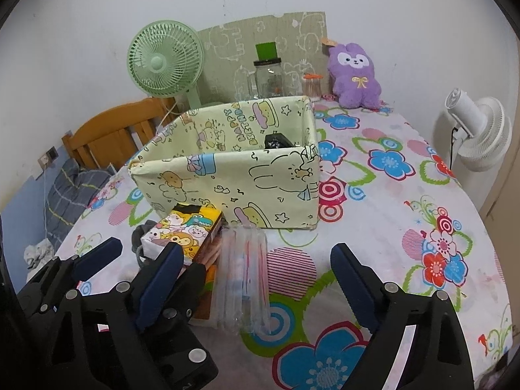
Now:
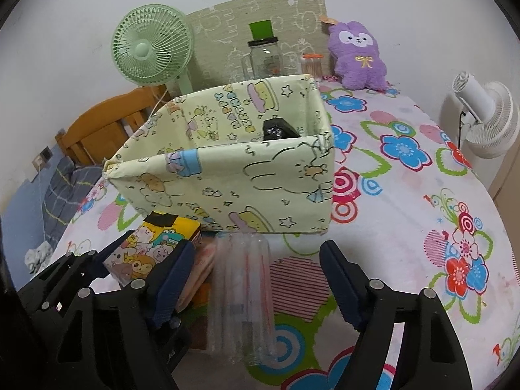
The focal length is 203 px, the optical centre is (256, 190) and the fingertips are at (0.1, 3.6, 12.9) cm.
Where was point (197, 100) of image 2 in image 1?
[208, 114]
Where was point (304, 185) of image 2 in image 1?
[295, 185]
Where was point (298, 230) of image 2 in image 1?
[291, 225]
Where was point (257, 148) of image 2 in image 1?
[259, 154]
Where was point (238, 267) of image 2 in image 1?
[240, 254]
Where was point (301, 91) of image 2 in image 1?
[298, 111]
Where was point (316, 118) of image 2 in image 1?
[307, 133]
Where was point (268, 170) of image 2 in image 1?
[267, 172]
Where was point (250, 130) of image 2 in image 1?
[253, 143]
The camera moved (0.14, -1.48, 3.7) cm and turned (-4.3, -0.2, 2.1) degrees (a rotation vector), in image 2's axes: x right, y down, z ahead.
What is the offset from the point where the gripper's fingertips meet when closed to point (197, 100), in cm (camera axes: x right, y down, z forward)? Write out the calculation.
In image 1: (208, 114)
Lens distortion: too large to triangulate
Depth ≈ 24.3 cm
Right of the camera ≈ -7.9 cm
Down from the camera ≈ -11.9 cm
From the fingertips = (right, down, depth) - fingertips = (-7.9, -11.9, 24.3) - (0.1, 3.6, 12.9) = (-8.0, -15.5, 11.4) cm
Would closing now pinch that exact spot? no
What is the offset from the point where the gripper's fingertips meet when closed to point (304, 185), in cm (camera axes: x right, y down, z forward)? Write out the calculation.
In image 1: (295, 185)
Lens distortion: small
With the camera's turn undone = (295, 185) rotated by (4.3, 0.2, -2.1) degrees = (295, 168)
Shift in y = 168 - 185 = -17 px
Pixels from centre = 168 - 190 = -22 px
Depth = (focal length · move down - pixels from centre · move ahead) / shift = (203 · (-1.48) - (-22) · 3.7) / (-17) = (-300.44 - (-81.4)) / (-17) = -219.04 / (-17) = 12.9 cm
Right of the camera = (x - centre x) · depth / focal length = (304 - 256) · 12.9 / 203 = 3.1 cm
Down from the camera = (y - centre y) · depth / focal length = (185 - 190) · 12.9 / 203 = -0.3 cm
From the fingertips = (right, down, depth) - fingertips = (3.1, -0.3, 12.9) - (0.1, 3.6, 12.9) = (3.0, -3.9, 0.0) cm
Would closing now pinch that exact spot? no
